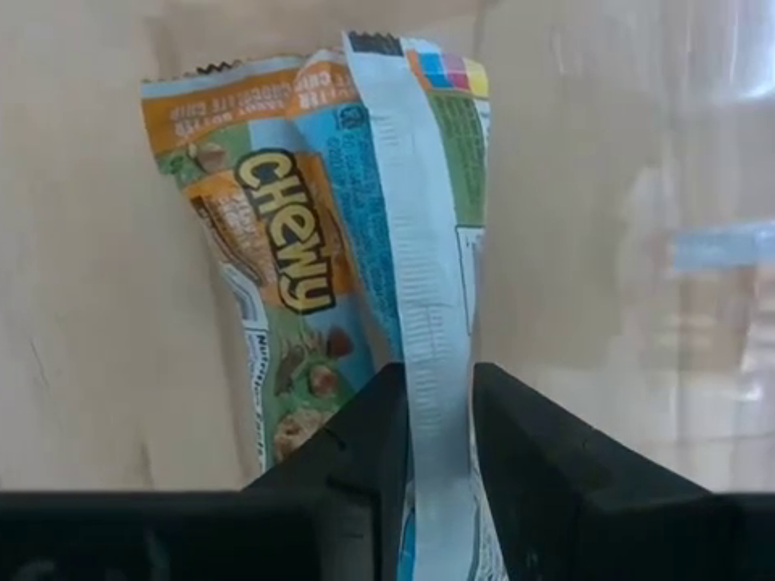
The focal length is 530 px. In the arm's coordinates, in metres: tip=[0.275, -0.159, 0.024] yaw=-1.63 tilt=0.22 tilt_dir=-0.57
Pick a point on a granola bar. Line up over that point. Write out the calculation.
Granola bar: pixel (341, 242)
Where the gripper would land: (439, 383)
Gap right in the image ≈ -0.020 m
Gap up in the image ≈ 0.029 m
Image right, in the arm's axes = (cos(yaw), sin(yaw)) = (cos(-1.63), sin(-1.63)) = (-0.059, -0.998)
Image up, in the arm's axes = (-sin(yaw), cos(yaw)) = (0.998, -0.059)
Move = gap right × image right + gap up × image up = -0.020 × (-0.059, -0.998) + 0.029 × (0.998, -0.059) = (0.030, 0.018) m
Goal = tip + move = (0.275, -0.159) + (0.030, 0.018) = (0.305, -0.141) m
Length of the move = √(0.030² + 0.018²) = 0.035 m
Lined up to begin with (within 0.02 m)? 0.035 ≥ 0.02, so no
